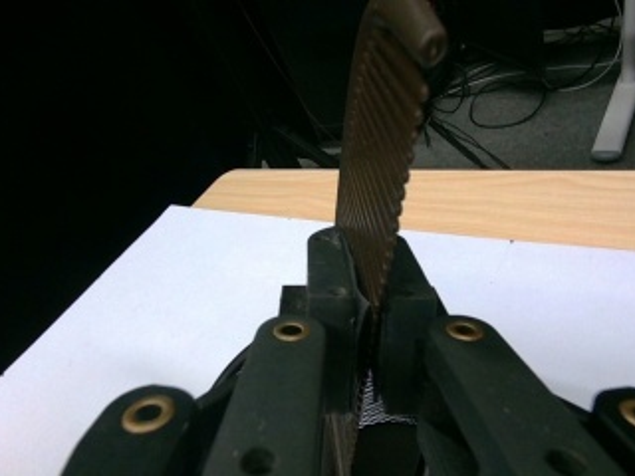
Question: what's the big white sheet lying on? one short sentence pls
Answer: The white sheet is lying on a light wood-coloured tabletop.

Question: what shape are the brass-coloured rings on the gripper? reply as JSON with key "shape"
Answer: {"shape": "round"}

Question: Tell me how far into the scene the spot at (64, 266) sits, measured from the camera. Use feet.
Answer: Depth: 3.4 feet.

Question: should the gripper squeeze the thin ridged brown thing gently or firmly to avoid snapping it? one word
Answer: Gently

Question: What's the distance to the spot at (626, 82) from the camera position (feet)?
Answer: I'd estimate 4.3 feet.

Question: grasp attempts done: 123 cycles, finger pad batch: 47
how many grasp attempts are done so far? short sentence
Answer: 123 cycles of grasp attempts are done so far.

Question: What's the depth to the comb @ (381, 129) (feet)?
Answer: It's about 0.2 feet away.

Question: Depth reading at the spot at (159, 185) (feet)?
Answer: I'd say 4.1 feet.

